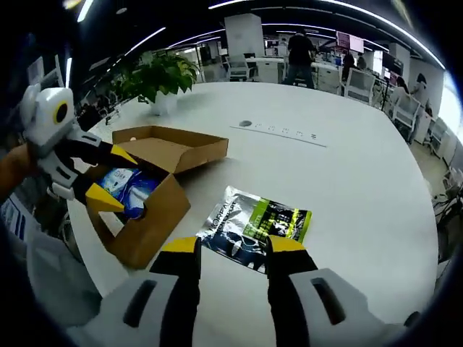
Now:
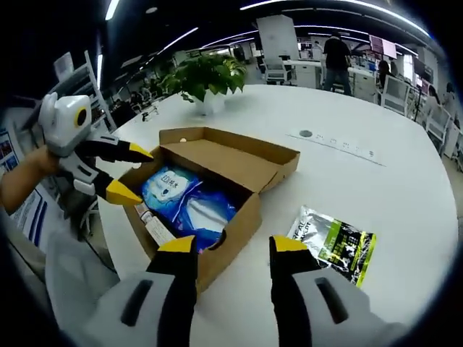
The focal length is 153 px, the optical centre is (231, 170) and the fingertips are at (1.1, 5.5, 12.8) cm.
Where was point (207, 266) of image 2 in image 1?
[138, 236]
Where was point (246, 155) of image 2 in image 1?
[176, 145]
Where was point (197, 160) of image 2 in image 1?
[137, 154]
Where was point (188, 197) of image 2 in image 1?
[130, 185]
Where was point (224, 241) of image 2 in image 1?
[146, 214]
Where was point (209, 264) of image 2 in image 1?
[139, 234]
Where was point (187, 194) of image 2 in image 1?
[128, 183]
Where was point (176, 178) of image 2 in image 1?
[124, 172]
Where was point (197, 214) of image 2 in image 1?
[135, 198]
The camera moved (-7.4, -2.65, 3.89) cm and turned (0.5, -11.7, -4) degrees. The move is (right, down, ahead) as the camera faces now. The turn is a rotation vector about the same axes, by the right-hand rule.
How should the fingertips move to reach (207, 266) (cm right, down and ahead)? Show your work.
Same point in image 1: (138, 236)
Lens distortion: large, but it mostly cancels out here
Without the rotation = (138, 236) rotated by (-0.5, 11.7, 4) degrees = (172, 226)
Shift in y = 226 - 266 = -40 px
Pixels from centre = 226 - 170 = 56 px
Depth = (focal length × move down - pixels from centre × move ahead) / shift = (153 × (-2.65) - 56 × 3.89) / (-40) = (-405.45 - 217.84) / (-40) = -623.29 / (-40) = 15.6 cm
Right of the camera ≈ -2.9 cm
Down from the camera ≈ 11.5 cm
Offset = (right, down, depth) - fingertips = (-2.9, 11.5, 15.6) - (1.1, 5.5, 12.8) = (-4.0, 6.0, 2.8) cm
Between the fingers? no
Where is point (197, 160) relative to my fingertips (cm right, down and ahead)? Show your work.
Same point in image 1: (137, 154)
Lens distortion: too large to triangulate
Depth by eye ≈ 27.1 cm
Right of the camera ≈ -6.3 cm
Down from the camera ≈ -1.8 cm
Offset = (right, down, depth) - fingertips = (-6.3, -1.8, 27.1) - (1.1, 5.5, 12.8) = (-7.4, -7.3, 14.3) cm
Between the fingers? no
